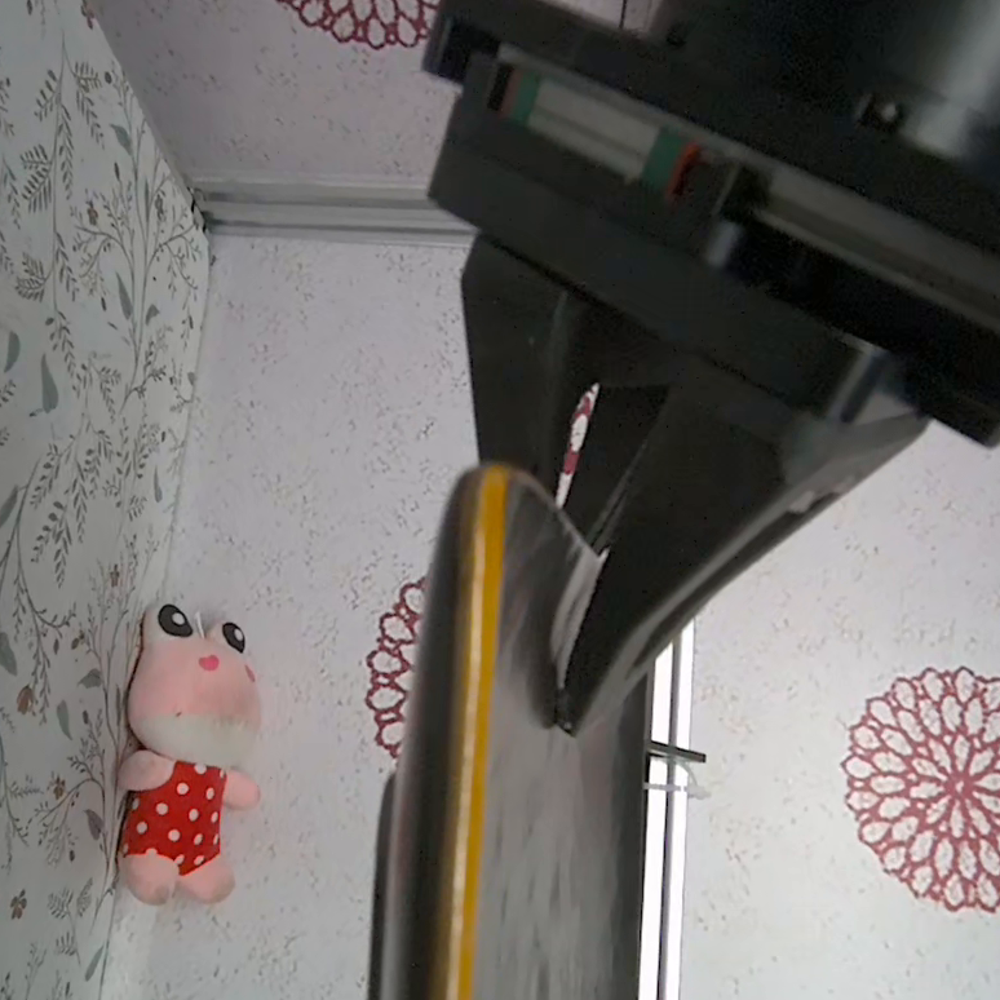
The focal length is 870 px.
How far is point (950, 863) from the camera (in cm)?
65.4
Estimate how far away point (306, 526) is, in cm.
75.9
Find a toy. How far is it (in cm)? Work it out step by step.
Position in the image: (191, 708)
Endpoints: (129, 754), (247, 754)
Size in pixels = 247 − 129 = 118 px
Actual size ≈ 8.8 cm
Depth = focal length × actual size ÷ size in pixels = 870 × 8.8 ÷ 118 = 64.9 cm
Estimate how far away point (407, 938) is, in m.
0.077
